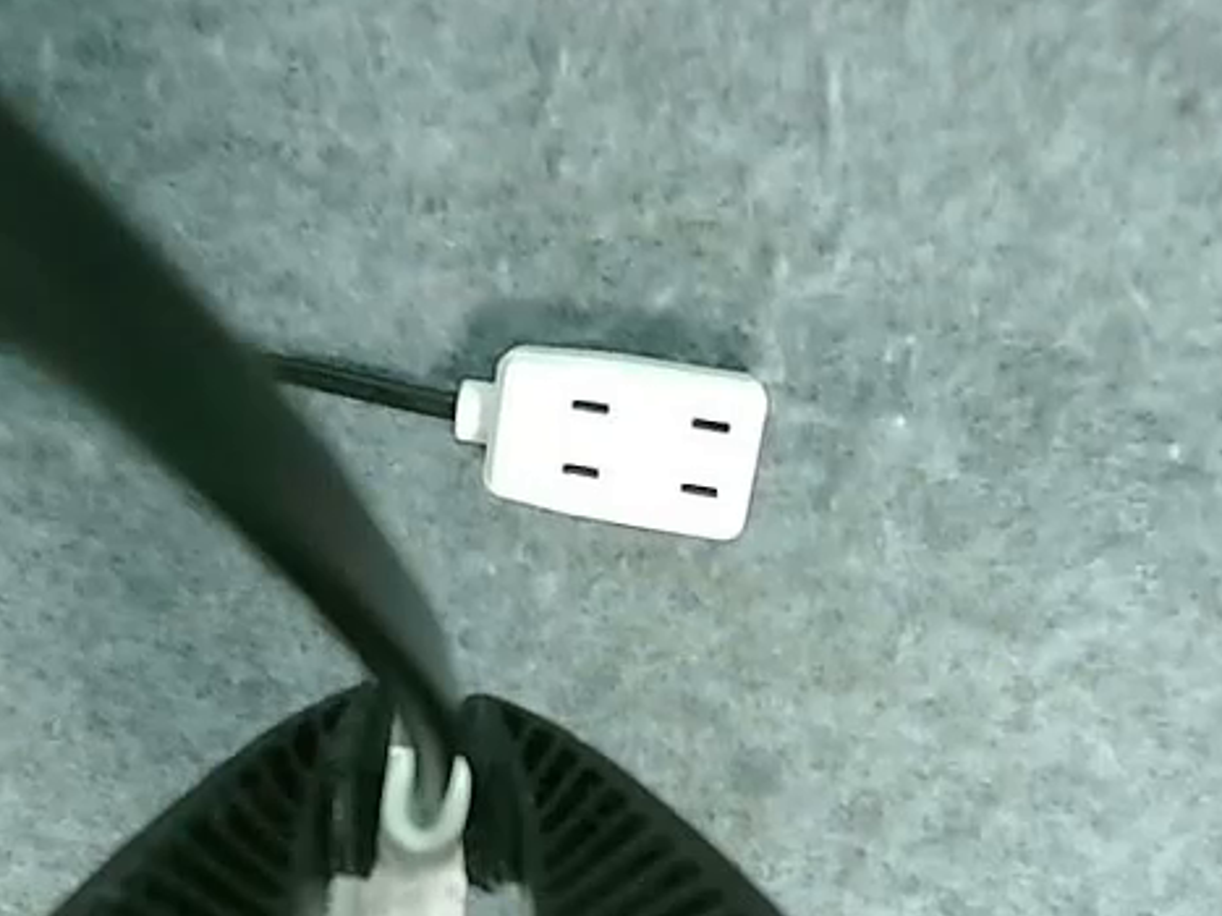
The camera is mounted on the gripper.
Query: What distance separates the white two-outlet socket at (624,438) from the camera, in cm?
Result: 21.2 centimeters
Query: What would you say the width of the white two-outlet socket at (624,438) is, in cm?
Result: 3.0 centimeters
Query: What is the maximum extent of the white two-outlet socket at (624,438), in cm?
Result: 5.7 centimeters
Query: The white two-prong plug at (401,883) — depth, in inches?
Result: 4.7 inches
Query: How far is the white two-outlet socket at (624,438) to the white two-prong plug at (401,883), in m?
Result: 0.110 meters
